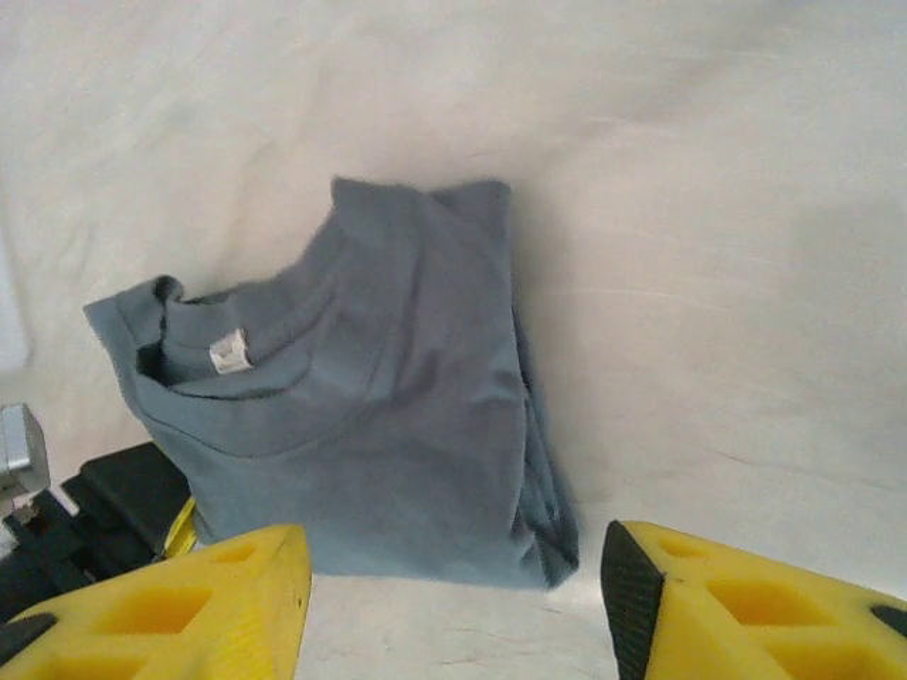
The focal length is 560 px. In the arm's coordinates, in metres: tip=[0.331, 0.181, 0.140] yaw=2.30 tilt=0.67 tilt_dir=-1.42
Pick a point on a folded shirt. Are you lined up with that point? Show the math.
Folded shirt: pixel (383, 425)
Spot straight below the gripper: (651, 403)
Error right in the image ~ -0.094 m
Error up in the image ~ -0.012 m
Image right, in the arm's axes = (cos(yaw), sin(yaw)) = (cos(2.30), sin(2.30)) = (-0.666, 0.746)
Image up, in the arm's axes = (-sin(yaw), cos(yaw)) = (-0.746, -0.666)
Move = error right * image right + error up * image up = -0.094 * (-0.666, 0.746) + (-0.012) * (-0.746, -0.666) = (0.072, -0.062) m
Target = tip + move = (0.331, 0.181) + (0.072, -0.062) = (0.403, 0.119) m
Distance to move = sqrt(0.072**2 + (-0.062)**2) = 0.095 m
Lined up (within 0.02 m)? 0.095 >= 0.02, so no
